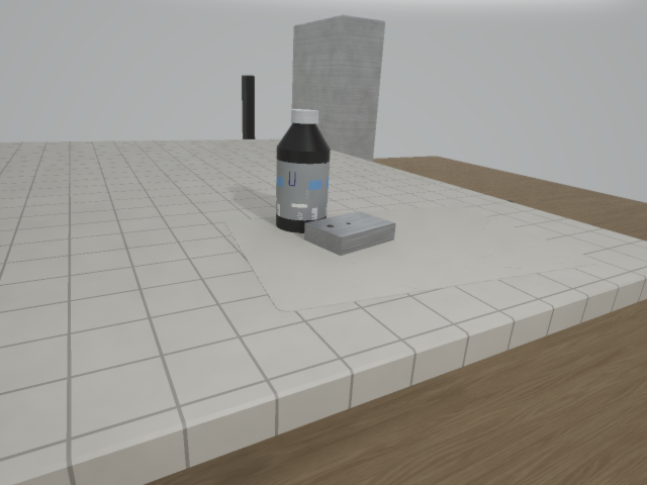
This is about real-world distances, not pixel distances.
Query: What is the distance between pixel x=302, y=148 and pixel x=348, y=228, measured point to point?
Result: 9.8 centimeters
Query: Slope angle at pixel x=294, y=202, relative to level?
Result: 90°
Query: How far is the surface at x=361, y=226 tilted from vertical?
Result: 88°
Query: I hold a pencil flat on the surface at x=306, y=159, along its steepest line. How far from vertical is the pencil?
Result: 0°
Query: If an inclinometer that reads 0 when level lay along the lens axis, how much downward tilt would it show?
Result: 20°
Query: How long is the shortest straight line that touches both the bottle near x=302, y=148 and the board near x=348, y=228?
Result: 1.2 centimeters
